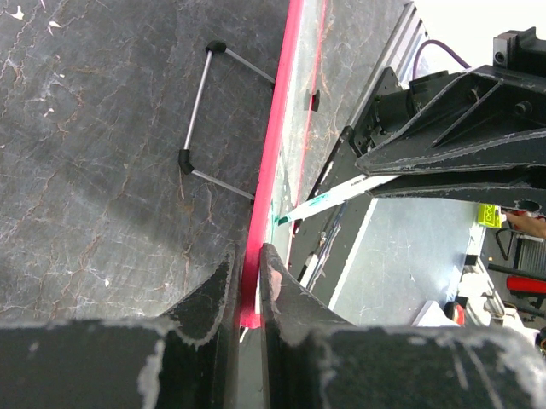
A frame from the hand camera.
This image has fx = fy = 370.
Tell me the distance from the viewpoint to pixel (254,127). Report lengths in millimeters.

445 millimeters

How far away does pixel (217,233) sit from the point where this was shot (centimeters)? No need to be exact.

40 centimeters

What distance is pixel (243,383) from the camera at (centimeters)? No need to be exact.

10 centimeters

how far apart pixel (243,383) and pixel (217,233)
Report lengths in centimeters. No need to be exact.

31 centimeters

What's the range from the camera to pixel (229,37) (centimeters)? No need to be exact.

42 centimeters

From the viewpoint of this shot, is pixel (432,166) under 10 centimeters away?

nope

